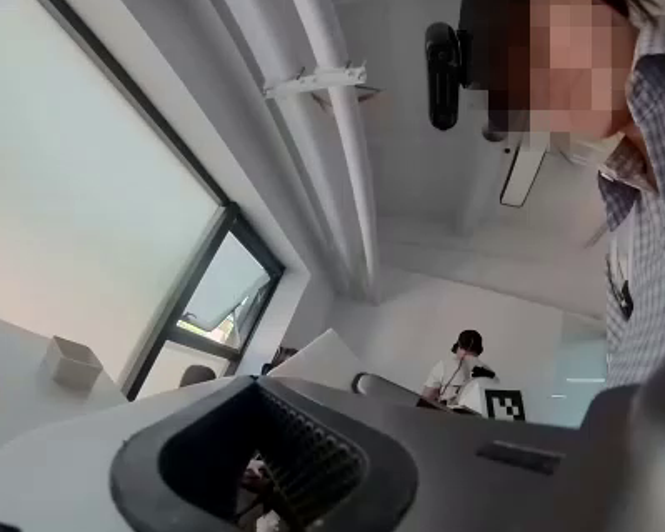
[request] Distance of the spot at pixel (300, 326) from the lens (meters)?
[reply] 2.282 meters
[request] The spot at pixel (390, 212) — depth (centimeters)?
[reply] 353.8 centimeters
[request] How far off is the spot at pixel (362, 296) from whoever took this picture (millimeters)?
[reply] 2931 millimeters
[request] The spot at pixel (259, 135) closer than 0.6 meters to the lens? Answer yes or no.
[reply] no
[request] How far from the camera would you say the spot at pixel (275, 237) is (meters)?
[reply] 1.720 meters
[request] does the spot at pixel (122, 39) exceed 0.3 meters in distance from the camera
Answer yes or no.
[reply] yes
